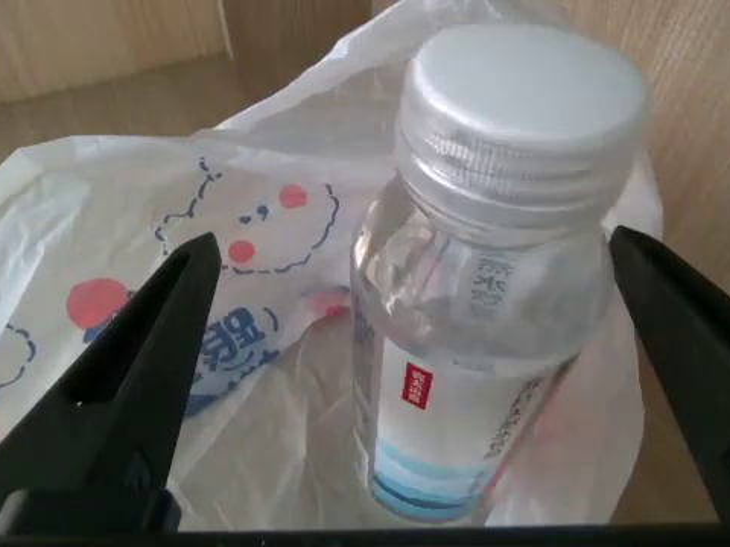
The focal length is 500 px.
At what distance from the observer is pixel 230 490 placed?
223 millimetres

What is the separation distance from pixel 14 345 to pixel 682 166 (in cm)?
33.7

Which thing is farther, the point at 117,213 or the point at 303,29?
the point at 303,29

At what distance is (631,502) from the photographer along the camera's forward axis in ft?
0.791

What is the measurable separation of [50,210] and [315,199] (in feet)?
0.382

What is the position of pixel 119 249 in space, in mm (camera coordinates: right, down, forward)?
(-115, -11, 235)

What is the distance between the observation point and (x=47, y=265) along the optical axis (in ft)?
0.687

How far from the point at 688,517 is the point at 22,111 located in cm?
53.8

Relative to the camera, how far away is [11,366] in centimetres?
19.9

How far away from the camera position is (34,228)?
0.205 meters

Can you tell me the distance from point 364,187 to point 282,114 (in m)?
0.054

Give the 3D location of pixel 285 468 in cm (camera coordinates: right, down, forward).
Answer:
(-3.6, 9.0, 22.8)

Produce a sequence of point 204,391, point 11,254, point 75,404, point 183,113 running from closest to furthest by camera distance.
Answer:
point 75,404 → point 11,254 → point 204,391 → point 183,113

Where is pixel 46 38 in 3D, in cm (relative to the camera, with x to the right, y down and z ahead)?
(-25.0, -18.5, 39.1)

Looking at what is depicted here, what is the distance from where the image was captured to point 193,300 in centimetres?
10.3

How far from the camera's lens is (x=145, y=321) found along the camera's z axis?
0.089 meters

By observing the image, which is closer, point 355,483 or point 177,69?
point 355,483

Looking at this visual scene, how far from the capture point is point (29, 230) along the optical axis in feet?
0.668

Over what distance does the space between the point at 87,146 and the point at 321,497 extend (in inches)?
7.10

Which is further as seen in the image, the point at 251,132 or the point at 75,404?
the point at 251,132

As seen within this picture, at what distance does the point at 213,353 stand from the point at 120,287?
0.058 meters

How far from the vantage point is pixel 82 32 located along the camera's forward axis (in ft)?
1.309

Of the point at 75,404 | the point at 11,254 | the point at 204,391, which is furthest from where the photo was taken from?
the point at 204,391
